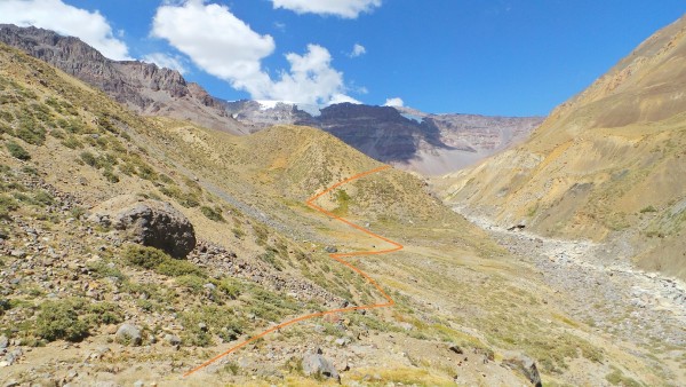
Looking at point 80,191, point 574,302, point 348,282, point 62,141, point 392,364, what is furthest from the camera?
point 574,302

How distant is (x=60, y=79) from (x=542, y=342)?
2482 inches

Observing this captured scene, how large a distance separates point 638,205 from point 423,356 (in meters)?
75.1

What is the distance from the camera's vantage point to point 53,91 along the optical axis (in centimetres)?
4050

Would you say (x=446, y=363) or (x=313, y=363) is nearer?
(x=313, y=363)

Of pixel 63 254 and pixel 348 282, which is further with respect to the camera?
pixel 348 282

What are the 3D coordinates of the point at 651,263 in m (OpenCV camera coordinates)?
(42.51, 9.70, 58.50)

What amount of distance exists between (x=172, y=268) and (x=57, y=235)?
4986 mm

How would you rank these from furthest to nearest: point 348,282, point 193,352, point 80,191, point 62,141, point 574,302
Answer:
point 574,302 → point 348,282 → point 62,141 → point 80,191 → point 193,352

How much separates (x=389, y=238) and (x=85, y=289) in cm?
6154

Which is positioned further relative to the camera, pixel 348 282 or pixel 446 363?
pixel 348 282

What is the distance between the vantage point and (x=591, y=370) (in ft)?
97.1

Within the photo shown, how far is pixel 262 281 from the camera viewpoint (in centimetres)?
2592

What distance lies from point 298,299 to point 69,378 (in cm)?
1433

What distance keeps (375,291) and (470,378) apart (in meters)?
16.2

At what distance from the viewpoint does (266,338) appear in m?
17.9

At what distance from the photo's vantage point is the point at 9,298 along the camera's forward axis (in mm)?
14078

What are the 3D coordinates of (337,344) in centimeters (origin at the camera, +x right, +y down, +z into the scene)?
(-23, 667, 1881)

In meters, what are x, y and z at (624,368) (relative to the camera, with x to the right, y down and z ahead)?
(20.34, 12.58, 30.59)

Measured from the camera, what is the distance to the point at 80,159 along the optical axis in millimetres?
28328

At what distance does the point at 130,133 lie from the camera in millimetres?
56125

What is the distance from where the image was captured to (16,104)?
31000mm

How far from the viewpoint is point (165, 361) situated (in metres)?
14.1
